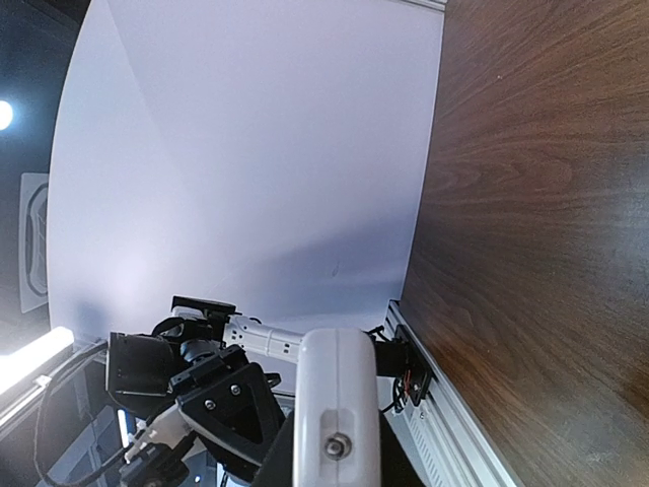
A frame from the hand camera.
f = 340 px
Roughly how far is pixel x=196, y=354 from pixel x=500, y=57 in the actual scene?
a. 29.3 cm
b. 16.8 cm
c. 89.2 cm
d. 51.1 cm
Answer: d
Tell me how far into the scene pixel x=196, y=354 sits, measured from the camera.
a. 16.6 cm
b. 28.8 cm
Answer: b
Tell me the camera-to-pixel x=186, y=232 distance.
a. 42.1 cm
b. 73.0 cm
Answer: b
